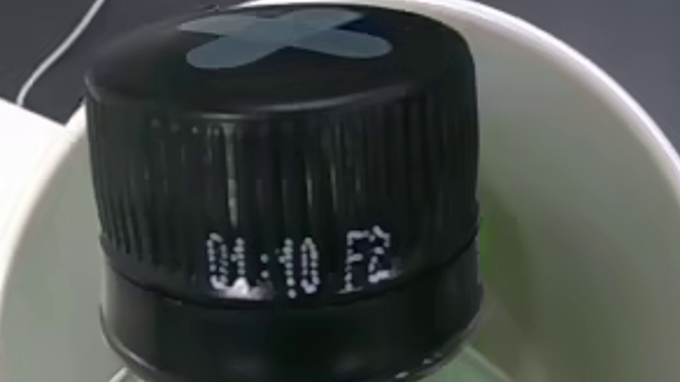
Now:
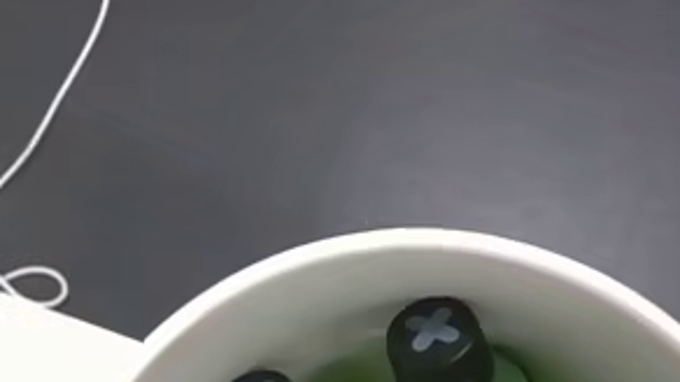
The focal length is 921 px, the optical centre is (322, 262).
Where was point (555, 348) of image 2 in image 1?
[519, 125]
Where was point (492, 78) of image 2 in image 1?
out of view
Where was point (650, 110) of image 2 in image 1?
out of view
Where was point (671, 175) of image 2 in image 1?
out of view
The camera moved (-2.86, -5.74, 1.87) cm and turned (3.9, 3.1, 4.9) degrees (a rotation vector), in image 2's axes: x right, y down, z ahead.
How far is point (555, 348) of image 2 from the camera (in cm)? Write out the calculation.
Match in image 1: (519, 125)
Lens distortion: small
Without the rotation = (519, 125) rotated by (-3.9, -3.1, -4.9) degrees = (457, 176)
Disparity in y = 176 − 348 = -172 px
Pixels from centre = 176 − 262 = -86 px
Depth = (focal length × move down − pixels from centre × move ahead) / disparity = (921 × (-5.74) − (-86) × 1.87) / (-172) = (-5286.54 − (-160.82)) / (-172) = -5125.72 / (-172) = 29.8 cm
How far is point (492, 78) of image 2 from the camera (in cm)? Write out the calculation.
Match in image 1: out of view, so can't triangulate
Depth ≈ 130.2 cm
